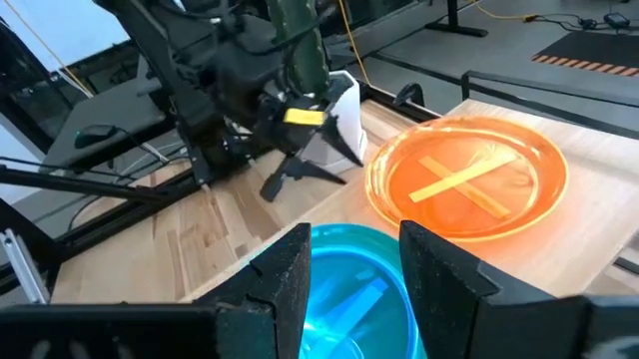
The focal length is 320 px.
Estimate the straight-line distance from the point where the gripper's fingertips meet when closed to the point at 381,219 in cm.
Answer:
16.4

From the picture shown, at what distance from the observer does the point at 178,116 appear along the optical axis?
23.43 inches

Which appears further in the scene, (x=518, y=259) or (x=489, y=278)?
(x=518, y=259)

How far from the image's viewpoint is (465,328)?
0.064 meters

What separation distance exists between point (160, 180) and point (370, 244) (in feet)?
2.245

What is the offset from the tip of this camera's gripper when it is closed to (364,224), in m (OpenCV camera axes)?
(0.020, 0.019, 0.162)

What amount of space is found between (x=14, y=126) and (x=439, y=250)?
4125 millimetres

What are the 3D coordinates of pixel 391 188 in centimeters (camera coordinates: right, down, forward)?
(5.8, 0.9, 29.6)

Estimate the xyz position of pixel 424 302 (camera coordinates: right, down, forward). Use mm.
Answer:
(25, 32, 83)

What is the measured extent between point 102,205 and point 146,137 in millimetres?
284

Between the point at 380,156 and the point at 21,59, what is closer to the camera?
the point at 380,156

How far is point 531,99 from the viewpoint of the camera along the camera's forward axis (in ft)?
6.653

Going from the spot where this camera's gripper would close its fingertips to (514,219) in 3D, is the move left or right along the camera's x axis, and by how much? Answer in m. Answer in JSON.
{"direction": "right", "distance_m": 0.123}

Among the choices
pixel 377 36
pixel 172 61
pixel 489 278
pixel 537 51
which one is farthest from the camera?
pixel 377 36

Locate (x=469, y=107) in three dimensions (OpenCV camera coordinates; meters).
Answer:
(0.156, -0.079, 0.355)

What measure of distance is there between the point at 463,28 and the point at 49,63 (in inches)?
150.90

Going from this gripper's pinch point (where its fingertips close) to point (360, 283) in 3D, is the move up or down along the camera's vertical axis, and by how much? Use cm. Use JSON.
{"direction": "down", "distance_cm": 5.4}

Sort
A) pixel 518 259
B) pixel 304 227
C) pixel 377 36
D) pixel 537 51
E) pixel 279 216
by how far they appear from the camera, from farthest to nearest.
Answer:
pixel 377 36
pixel 537 51
pixel 279 216
pixel 518 259
pixel 304 227

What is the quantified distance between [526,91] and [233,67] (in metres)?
2.290

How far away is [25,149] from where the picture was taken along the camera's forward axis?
9.858 feet

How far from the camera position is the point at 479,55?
8.886 ft

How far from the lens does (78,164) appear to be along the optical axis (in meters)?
0.895

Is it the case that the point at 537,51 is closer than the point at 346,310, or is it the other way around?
the point at 346,310

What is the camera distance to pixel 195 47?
390 millimetres

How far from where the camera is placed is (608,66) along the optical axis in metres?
2.041

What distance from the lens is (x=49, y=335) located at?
3.6cm

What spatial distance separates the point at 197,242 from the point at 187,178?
0.695 feet
